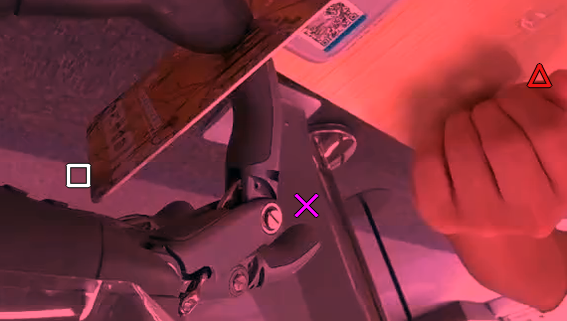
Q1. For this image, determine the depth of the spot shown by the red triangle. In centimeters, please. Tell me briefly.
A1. I'd estimate 29.3 centimeters.

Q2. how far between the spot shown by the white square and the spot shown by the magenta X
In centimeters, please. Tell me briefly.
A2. My estimate is 84.7 centimeters.

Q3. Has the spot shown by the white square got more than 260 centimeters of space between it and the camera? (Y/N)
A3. N

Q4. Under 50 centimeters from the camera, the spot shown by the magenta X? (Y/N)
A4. N

